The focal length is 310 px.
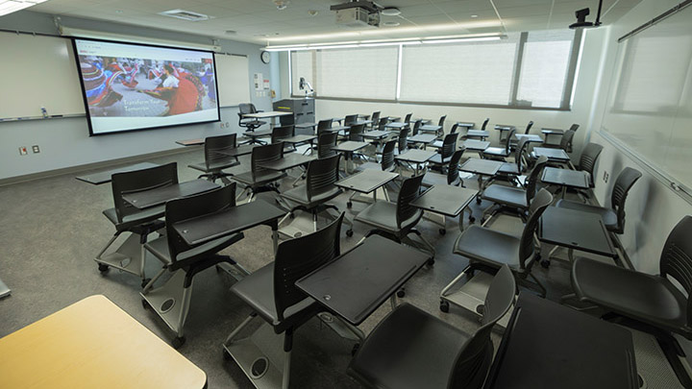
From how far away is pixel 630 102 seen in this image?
3662 mm

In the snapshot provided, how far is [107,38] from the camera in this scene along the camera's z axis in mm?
6184

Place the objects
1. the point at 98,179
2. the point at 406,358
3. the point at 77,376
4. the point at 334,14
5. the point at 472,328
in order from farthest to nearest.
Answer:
the point at 334,14, the point at 98,179, the point at 472,328, the point at 406,358, the point at 77,376

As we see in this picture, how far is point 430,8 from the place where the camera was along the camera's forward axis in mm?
4645

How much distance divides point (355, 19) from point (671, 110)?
11.5ft

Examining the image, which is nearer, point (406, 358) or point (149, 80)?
point (406, 358)

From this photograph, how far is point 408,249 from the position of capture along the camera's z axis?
181cm

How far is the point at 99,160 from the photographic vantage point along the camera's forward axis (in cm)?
647

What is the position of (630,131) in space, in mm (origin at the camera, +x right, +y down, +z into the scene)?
(3248, -725, 3539)

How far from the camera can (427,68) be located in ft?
27.1

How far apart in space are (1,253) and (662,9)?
7153mm

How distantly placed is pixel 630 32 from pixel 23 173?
9.77 metres

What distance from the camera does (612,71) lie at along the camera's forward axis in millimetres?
4930

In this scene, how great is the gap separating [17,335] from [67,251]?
2.88 meters

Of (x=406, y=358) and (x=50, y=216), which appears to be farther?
(x=50, y=216)

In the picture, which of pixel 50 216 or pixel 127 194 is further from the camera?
pixel 50 216

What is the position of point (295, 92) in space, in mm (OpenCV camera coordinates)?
(-1773, -3580, 10875)

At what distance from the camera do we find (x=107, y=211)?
2.89 m

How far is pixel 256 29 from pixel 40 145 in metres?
4.66

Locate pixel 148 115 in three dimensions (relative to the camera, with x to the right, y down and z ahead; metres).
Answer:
(-4.52, -1.80, 7.08)

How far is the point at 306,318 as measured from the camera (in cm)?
168

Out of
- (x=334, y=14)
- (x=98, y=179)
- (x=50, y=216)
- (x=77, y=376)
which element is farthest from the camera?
(x=334, y=14)

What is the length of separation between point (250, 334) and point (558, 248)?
303 centimetres
